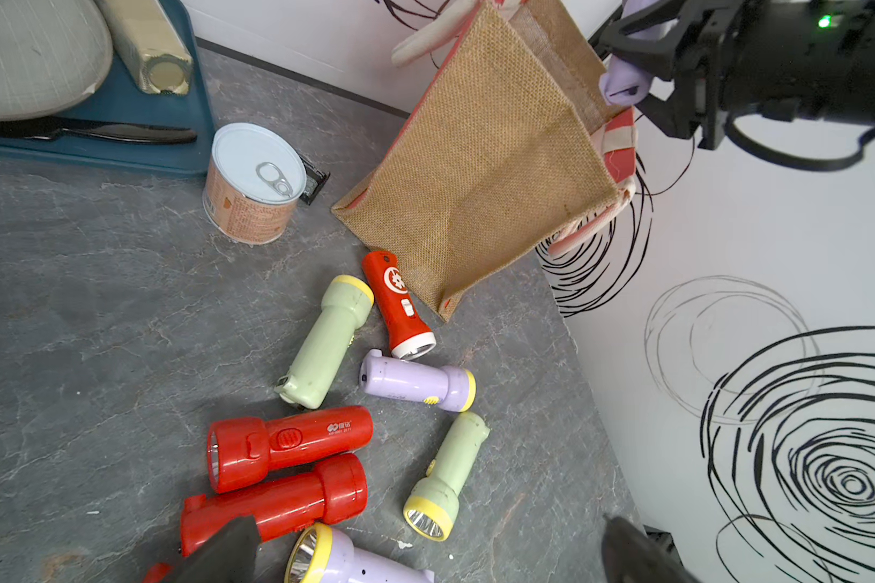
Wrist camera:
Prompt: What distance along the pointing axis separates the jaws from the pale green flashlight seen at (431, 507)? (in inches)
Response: approximately 5.8 inches

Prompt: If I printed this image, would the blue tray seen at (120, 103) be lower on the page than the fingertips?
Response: no

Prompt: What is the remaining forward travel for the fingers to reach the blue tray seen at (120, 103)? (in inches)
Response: approximately 11.7 inches

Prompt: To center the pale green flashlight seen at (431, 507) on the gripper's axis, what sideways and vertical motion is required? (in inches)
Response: right by 0.1 inches, then down by 7.2 inches

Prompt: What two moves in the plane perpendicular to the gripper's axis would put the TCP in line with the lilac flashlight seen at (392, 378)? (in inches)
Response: left by 1.4 inches, then down by 4.3 inches

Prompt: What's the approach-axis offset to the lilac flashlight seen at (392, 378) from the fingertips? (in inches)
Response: approximately 8.7 inches

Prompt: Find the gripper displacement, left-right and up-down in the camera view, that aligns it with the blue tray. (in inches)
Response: left by 10.5 inches, then up by 4.3 inches

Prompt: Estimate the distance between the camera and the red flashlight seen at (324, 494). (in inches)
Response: approximately 10.5 inches

